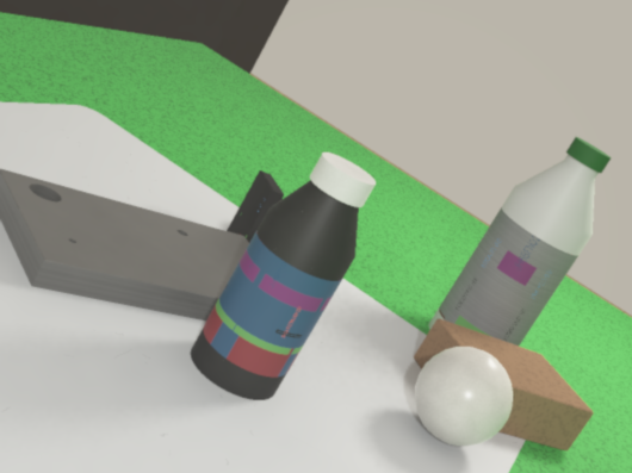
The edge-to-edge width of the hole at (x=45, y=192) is 19mm.
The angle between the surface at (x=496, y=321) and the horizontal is 90°.
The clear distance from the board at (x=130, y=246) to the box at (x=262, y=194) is 6mm.
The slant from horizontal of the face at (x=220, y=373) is 90°.
